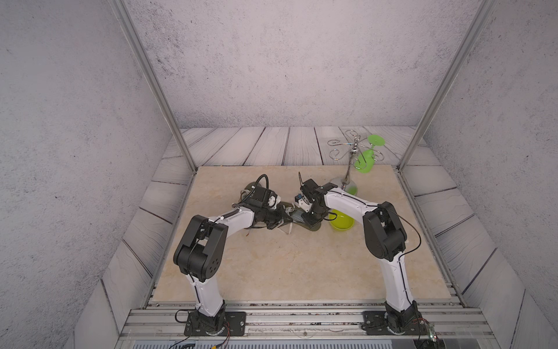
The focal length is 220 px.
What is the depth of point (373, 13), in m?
0.745
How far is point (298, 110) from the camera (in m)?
1.020
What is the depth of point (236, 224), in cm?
61.5
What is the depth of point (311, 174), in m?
1.211
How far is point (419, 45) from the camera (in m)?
0.815
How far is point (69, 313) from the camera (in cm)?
55.6
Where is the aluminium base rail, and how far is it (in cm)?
(289, 321), 76.5 cm
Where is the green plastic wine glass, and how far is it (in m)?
(362, 165), 1.034 m
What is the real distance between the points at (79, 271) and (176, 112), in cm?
71.2
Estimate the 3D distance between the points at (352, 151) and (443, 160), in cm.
41.0
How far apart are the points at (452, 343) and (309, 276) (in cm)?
49.9
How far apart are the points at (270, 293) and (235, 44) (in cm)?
93.2
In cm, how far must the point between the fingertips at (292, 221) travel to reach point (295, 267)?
18.3
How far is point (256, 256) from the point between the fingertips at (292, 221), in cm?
20.9
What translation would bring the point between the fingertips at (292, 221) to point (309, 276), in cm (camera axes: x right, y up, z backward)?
6.4, -20.3, 6.7
